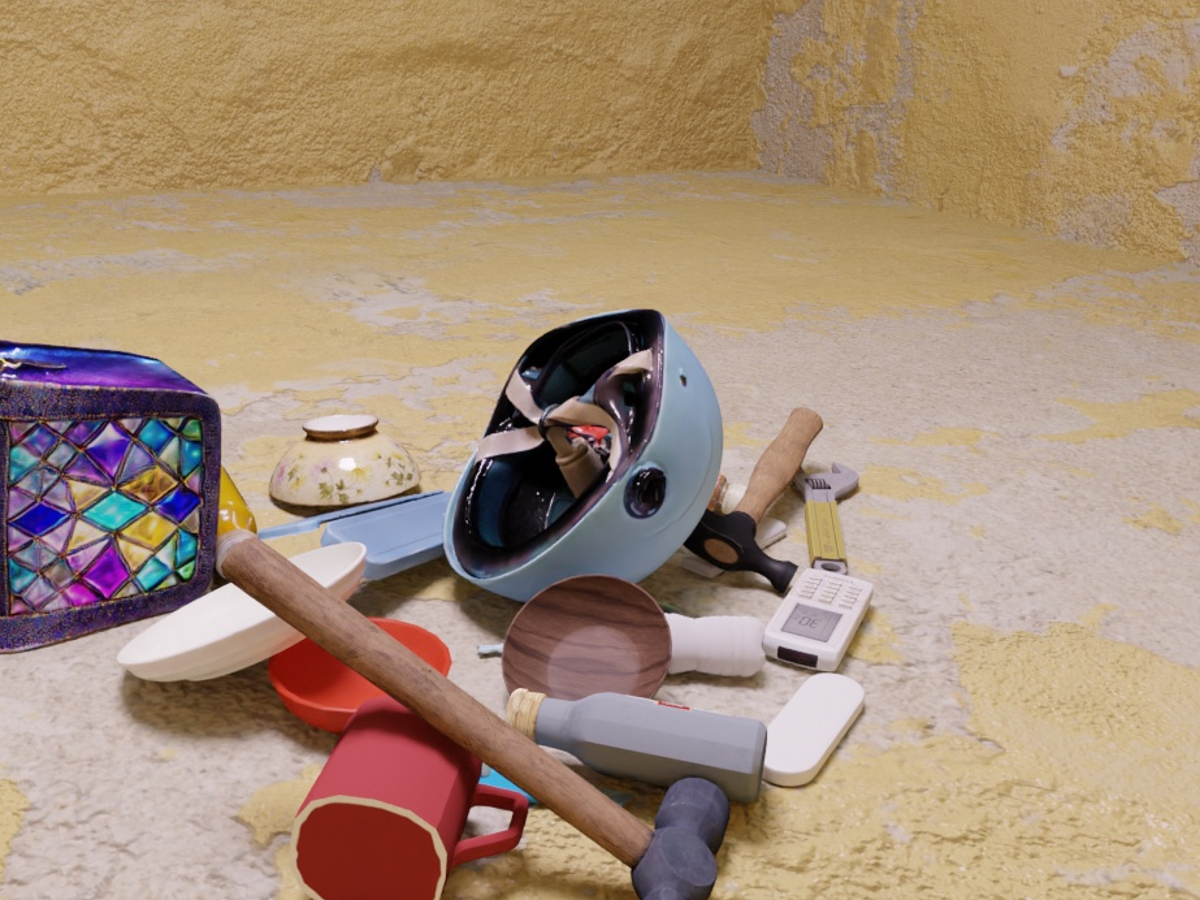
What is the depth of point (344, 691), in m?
0.80
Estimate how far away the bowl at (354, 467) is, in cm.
114.2
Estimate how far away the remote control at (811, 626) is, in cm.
94.8
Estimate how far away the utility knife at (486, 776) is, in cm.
74.6
